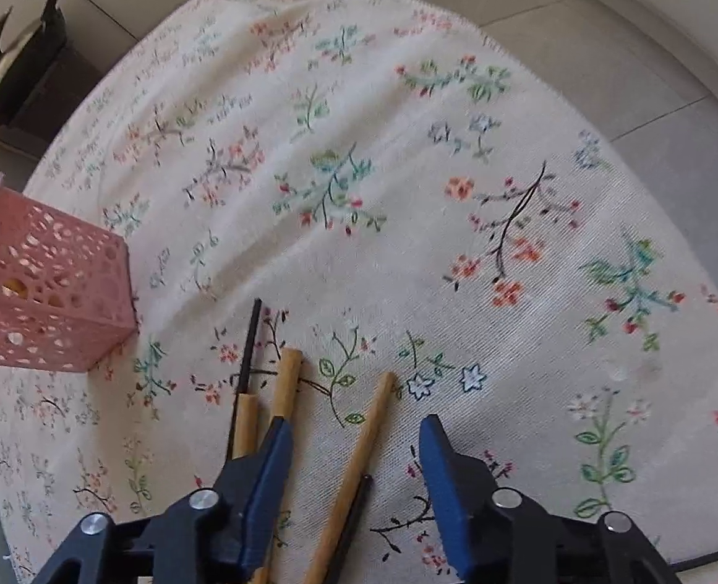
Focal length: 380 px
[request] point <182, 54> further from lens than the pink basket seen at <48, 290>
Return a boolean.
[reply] True
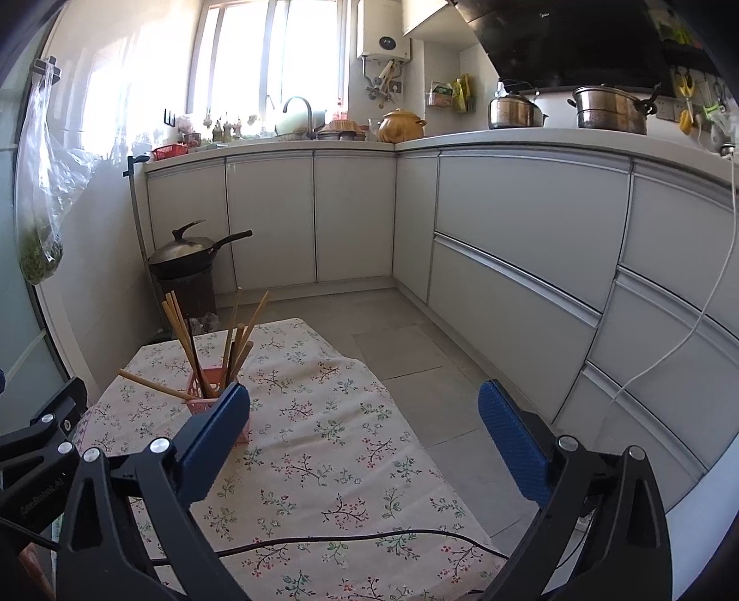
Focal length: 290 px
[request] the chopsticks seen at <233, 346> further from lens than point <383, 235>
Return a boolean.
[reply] False
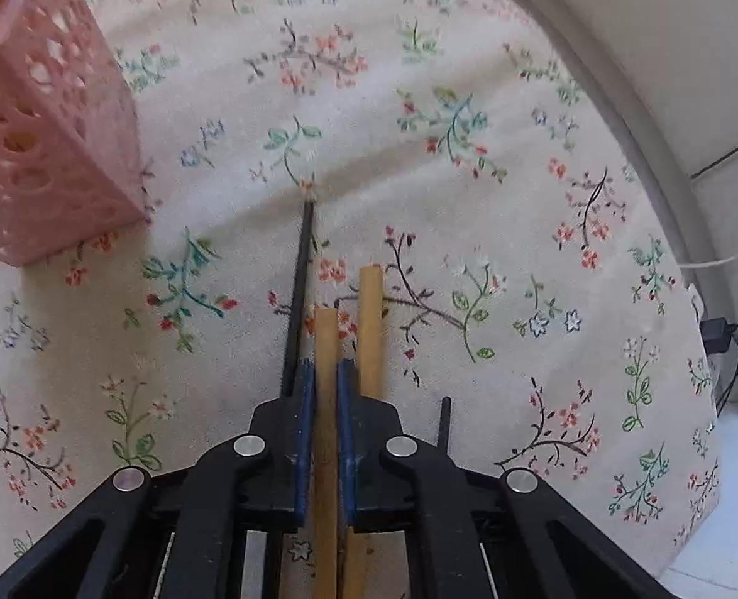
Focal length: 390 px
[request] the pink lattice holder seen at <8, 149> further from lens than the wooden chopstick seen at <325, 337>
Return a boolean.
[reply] False
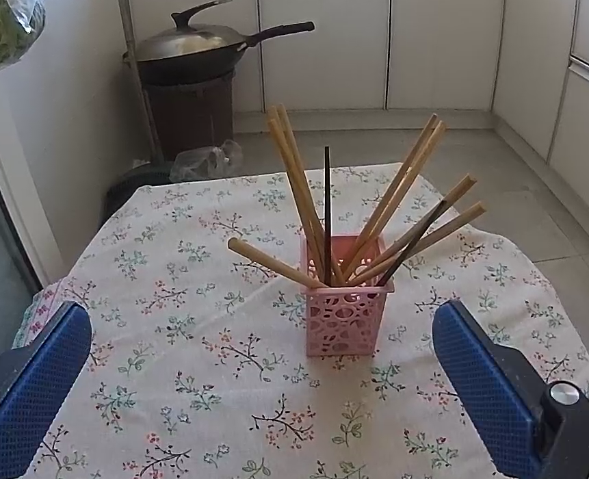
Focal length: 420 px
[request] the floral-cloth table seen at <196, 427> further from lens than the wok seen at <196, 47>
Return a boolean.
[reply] False
